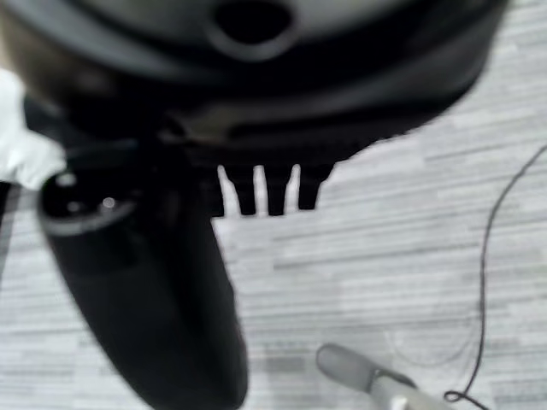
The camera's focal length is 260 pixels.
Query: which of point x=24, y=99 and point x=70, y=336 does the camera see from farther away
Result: point x=70, y=336
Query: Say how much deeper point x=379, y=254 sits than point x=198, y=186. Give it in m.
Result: roughly 0.566 m
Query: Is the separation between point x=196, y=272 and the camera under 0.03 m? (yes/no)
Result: no
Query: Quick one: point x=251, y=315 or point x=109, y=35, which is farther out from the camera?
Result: point x=251, y=315
